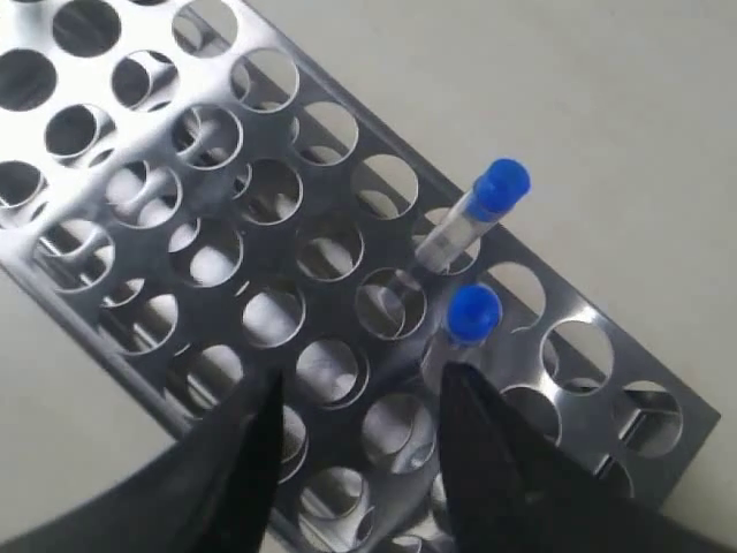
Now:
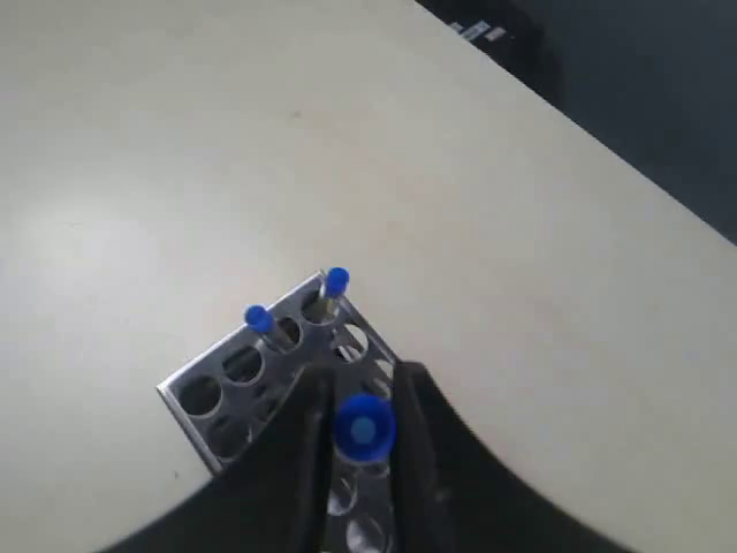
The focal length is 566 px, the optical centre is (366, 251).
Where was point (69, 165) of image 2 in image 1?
out of view
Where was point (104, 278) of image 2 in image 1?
out of view
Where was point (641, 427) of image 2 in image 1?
[596, 109]
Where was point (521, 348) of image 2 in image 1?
[436, 26]
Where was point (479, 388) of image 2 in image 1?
[382, 85]
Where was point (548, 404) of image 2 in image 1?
[475, 95]
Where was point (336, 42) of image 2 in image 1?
out of view
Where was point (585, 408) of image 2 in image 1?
[524, 94]
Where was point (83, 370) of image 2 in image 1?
out of view
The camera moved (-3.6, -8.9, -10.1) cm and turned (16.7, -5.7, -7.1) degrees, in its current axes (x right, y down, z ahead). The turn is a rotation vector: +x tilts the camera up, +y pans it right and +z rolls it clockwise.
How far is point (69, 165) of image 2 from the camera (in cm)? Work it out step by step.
Same point in image 1: out of view, so can't triangulate
Depth by eye ≈ 46.3 cm
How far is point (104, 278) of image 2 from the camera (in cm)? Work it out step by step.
Same point in image 1: out of view, so can't triangulate
Depth by eye ≈ 41.5 cm
